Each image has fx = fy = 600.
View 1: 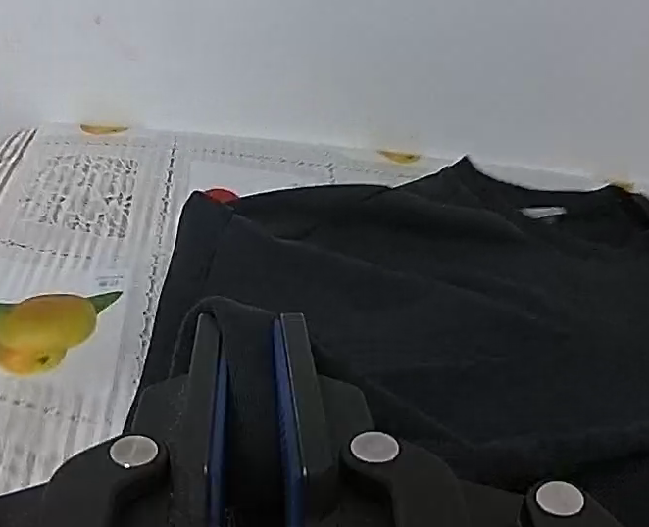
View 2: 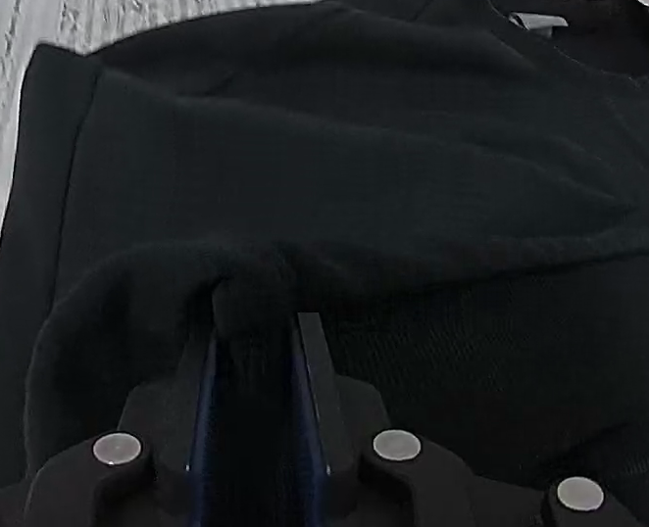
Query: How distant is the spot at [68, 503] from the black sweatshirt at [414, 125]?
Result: 20.6 cm.
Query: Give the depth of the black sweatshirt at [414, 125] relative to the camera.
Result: 24.0 cm.
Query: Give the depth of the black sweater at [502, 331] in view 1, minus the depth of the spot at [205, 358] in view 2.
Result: 23.5 cm.
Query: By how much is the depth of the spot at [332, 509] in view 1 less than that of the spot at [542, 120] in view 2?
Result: 19.5 cm.
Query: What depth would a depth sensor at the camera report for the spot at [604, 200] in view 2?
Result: 24.6 cm.
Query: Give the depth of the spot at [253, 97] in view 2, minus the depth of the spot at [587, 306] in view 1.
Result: -14.8 cm.
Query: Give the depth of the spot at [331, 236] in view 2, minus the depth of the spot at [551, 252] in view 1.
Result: -21.5 cm.
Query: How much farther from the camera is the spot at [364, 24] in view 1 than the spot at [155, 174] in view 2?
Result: 25.9 cm.
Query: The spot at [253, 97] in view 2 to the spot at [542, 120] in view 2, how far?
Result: 13.9 cm.
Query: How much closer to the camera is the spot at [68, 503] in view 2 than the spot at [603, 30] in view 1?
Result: 40.1 cm.
